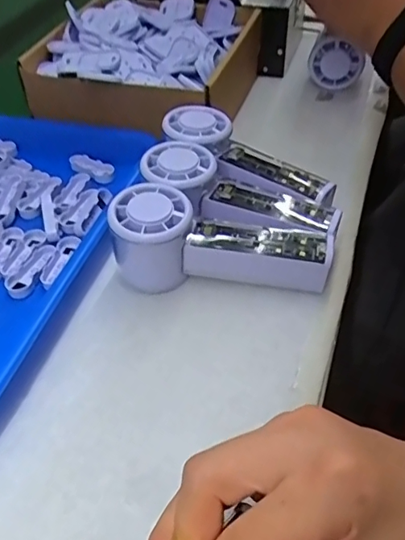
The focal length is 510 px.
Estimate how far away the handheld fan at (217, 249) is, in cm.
36.0
